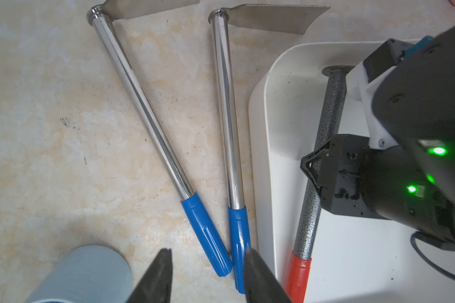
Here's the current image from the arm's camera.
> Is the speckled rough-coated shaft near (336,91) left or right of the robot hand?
right
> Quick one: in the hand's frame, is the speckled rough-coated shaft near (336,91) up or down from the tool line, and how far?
up by 0.039 meters
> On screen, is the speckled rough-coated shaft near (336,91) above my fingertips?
yes
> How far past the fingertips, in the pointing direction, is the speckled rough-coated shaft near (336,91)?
0.149 meters
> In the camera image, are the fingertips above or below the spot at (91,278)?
above
